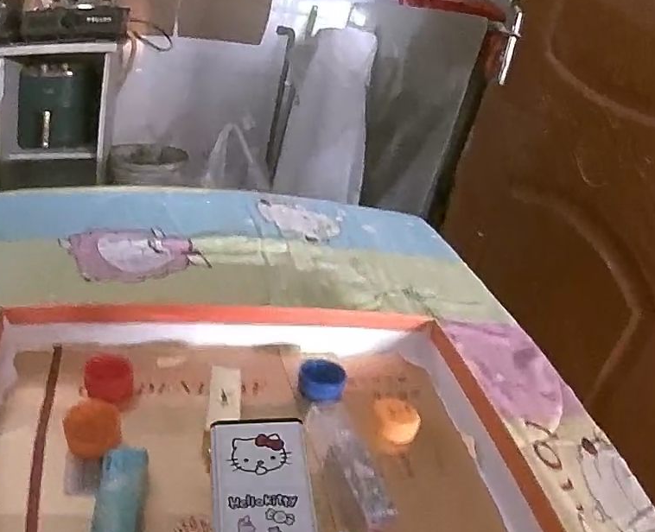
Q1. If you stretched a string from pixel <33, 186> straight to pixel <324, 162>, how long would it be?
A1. 93.7cm

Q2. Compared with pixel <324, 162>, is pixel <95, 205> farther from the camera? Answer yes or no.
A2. No

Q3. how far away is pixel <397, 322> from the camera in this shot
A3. 37.6cm

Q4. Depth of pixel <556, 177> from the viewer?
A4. 86.4cm

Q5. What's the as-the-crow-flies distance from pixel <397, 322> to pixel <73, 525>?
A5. 25.3cm

